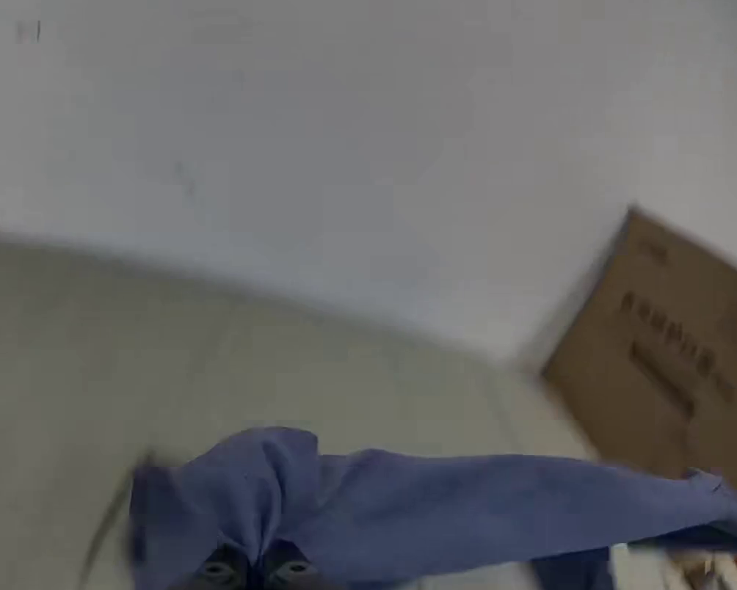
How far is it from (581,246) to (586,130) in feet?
0.830

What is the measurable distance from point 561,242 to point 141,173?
84.1 cm

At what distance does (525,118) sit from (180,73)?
61.0 cm

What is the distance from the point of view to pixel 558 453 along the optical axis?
2.224 ft

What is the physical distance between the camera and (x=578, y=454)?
0.718 m

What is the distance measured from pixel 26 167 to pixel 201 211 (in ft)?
1.103

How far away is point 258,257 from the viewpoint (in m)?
0.735

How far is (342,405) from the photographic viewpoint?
50.3 centimetres

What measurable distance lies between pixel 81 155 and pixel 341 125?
442mm

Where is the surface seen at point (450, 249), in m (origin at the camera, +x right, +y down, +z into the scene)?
(0.162, -0.090, 0.826)

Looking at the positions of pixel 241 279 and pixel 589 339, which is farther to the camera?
pixel 589 339

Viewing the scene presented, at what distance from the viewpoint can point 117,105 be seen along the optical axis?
1.841 feet

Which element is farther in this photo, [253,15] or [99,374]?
[253,15]

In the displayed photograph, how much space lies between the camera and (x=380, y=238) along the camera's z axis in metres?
0.782

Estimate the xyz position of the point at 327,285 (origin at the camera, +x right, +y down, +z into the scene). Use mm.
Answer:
(-77, -18, 793)

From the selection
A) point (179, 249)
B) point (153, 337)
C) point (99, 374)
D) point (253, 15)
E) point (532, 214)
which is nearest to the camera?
point (99, 374)

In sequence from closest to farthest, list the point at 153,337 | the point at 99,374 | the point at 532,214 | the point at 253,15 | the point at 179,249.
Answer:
the point at 99,374, the point at 153,337, the point at 253,15, the point at 179,249, the point at 532,214

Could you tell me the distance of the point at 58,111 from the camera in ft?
1.741

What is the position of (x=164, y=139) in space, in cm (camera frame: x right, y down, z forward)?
(-31.6, -27.1, 60.9)

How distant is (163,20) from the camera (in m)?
0.530

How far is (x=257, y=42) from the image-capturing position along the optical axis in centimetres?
58.8

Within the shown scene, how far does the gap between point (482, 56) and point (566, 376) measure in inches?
28.32

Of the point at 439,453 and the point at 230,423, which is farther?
the point at 439,453
